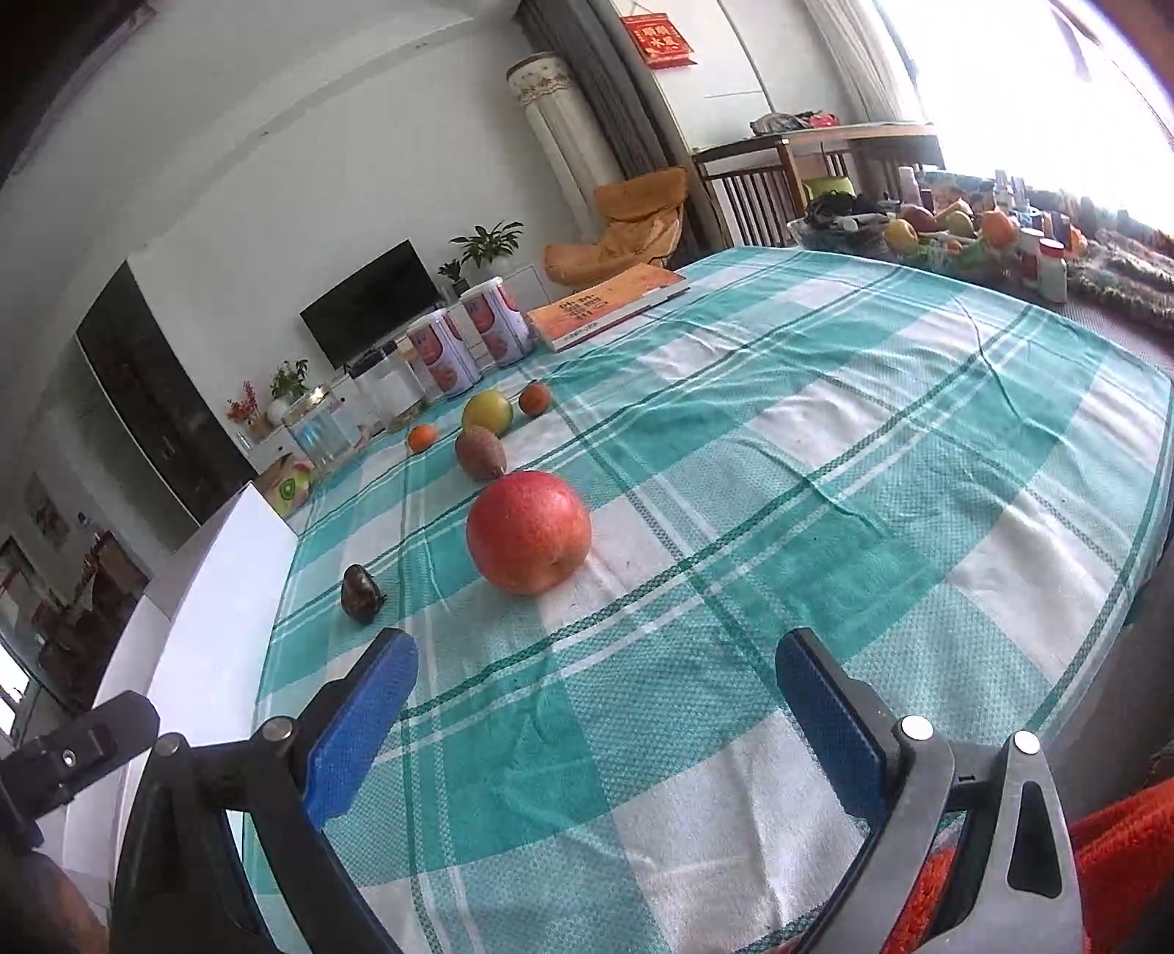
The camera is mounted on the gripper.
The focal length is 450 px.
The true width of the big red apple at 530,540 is 6.6 cm.
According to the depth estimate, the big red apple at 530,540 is 22.0 cm from the camera.
